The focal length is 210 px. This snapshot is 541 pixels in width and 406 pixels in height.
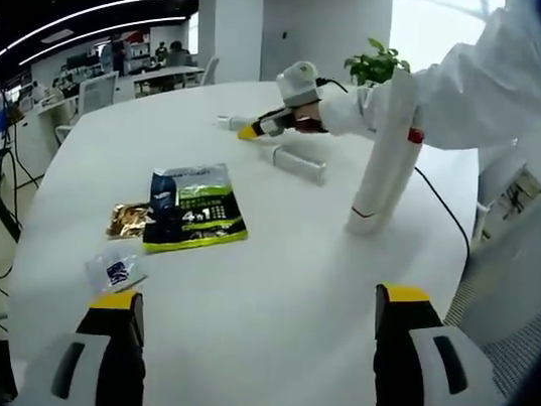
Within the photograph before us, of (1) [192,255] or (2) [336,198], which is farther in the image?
(2) [336,198]

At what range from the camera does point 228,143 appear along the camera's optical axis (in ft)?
1.337

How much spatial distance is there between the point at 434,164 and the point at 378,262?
0.438 meters

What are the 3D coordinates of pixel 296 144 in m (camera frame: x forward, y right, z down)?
(0.427, 0.055, -0.119)

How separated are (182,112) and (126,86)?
1.805 metres

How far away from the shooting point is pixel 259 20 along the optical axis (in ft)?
7.324

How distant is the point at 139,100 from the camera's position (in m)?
0.737

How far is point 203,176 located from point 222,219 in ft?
0.310

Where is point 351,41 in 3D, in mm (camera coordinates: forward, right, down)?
(2028, 1080, -2033)

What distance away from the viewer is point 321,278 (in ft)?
0.651

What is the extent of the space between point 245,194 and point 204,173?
0.080m

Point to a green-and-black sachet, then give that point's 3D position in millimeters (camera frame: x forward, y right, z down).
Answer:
(193, 209), at (253, -94, 8)

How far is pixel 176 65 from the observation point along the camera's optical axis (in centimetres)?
284.3

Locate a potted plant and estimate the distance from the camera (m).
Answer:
(377, 60), 0.761 m

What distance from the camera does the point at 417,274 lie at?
7.88 inches

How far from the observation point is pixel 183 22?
12.245ft

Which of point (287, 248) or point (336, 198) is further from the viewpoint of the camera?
point (336, 198)

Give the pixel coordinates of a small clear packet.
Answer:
[116, 270]

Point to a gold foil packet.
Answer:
(128, 218)

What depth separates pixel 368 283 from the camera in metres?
0.194

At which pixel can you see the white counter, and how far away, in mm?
(262,302), 175 mm

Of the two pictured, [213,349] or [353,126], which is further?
[353,126]
